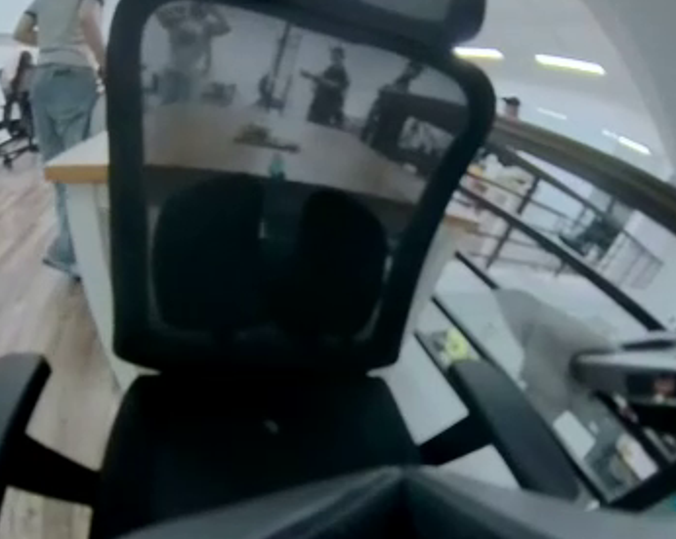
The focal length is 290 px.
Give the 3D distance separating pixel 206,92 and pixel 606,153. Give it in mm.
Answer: 685 mm
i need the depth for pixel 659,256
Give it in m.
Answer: 2.91 m
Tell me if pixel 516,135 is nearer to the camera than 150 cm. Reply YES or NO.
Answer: YES
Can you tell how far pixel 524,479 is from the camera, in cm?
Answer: 22 cm
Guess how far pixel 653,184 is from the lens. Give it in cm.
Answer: 34 cm
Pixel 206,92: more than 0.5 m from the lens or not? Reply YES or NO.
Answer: NO
